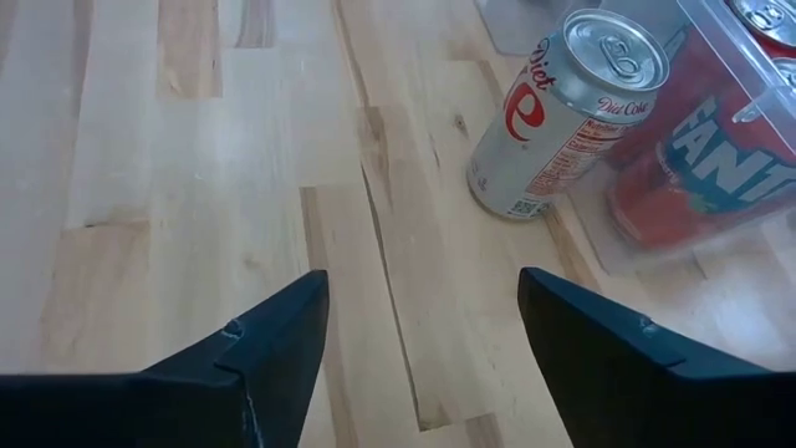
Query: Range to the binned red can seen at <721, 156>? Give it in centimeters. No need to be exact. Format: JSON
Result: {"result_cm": 21}
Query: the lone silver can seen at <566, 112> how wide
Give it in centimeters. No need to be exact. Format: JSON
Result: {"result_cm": 6}
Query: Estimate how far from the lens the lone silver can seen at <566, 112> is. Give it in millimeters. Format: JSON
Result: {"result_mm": 195}
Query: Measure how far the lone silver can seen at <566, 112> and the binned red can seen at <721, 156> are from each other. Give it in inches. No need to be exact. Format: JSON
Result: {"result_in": 4}
